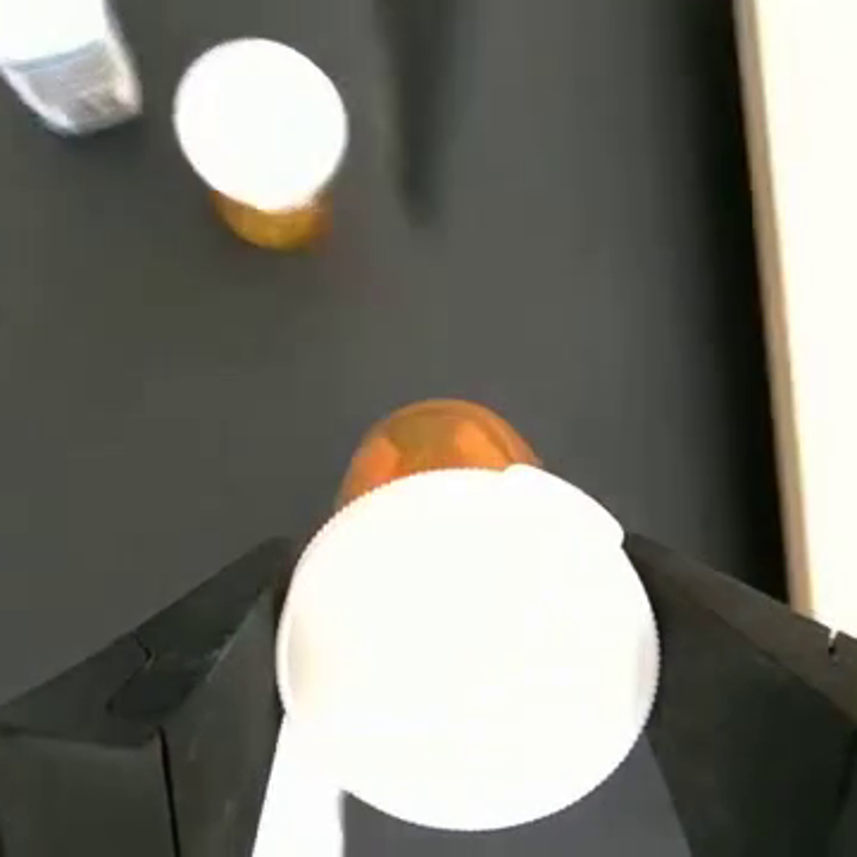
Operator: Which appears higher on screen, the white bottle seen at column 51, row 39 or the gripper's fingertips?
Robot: the white bottle seen at column 51, row 39
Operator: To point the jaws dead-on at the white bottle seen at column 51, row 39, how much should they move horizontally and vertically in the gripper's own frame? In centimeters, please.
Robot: left 10.4 centimeters, up 8.4 centimeters
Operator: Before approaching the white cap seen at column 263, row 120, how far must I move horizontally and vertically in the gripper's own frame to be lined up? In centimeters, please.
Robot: left 4.3 centimeters, up 6.2 centimeters
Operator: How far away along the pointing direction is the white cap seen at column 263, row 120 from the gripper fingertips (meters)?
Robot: 0.140 meters
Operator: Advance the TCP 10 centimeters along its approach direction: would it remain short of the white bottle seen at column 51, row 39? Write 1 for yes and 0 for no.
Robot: 1
